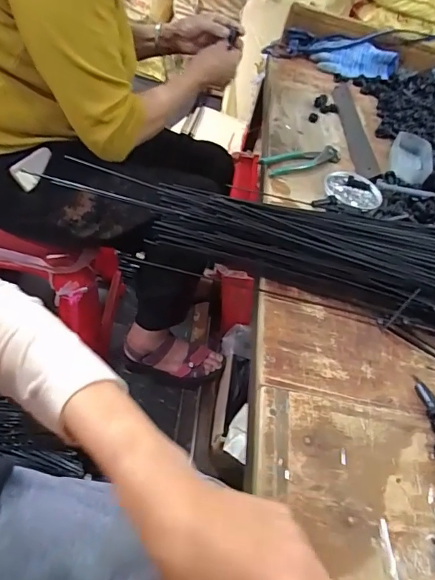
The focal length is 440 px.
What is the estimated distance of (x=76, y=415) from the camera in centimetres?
29.7

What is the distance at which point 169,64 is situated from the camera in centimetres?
202.5

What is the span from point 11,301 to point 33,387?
0.080 meters

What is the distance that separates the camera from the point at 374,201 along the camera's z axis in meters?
0.684

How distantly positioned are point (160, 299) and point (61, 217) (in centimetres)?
31.1

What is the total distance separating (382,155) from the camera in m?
0.832

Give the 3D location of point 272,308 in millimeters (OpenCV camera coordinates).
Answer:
(65, 22, 518)

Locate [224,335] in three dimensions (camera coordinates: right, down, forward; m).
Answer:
(0.017, 0.116, 1.132)

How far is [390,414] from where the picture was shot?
462 millimetres

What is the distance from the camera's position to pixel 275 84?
0.905 metres

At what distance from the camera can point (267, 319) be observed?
1.655ft

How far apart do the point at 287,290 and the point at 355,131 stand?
0.435 meters

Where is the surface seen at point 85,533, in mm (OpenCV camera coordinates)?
(-120, 221, 405)

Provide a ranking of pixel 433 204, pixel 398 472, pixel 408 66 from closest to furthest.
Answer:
pixel 398 472
pixel 433 204
pixel 408 66

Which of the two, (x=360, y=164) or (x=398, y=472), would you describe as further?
(x=360, y=164)

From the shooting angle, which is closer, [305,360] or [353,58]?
[305,360]

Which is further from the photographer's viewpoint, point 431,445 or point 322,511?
point 431,445

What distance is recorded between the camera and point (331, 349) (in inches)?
19.68

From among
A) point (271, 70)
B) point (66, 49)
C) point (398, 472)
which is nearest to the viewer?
point (398, 472)

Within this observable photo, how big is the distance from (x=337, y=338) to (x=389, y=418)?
0.101 m

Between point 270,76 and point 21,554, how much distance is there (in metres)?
0.925

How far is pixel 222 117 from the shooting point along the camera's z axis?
1847mm

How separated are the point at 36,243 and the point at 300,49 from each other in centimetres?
71.0
